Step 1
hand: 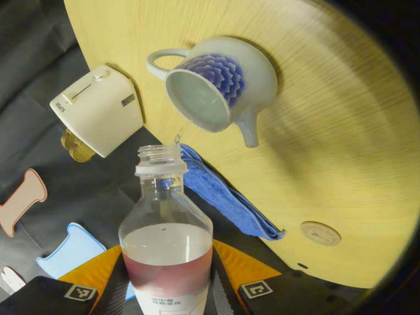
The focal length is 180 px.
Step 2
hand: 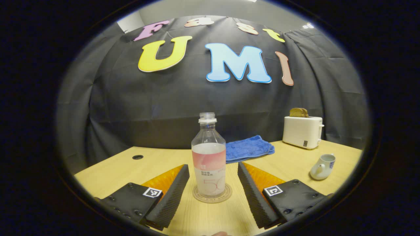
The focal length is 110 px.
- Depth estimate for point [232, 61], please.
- approx. 466 mm
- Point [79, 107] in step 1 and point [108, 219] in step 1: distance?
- approx. 345 mm
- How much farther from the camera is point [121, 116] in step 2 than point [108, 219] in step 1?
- 62 mm
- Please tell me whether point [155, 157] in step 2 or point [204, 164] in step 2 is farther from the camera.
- point [155, 157] in step 2
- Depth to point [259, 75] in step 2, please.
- approx. 475 mm
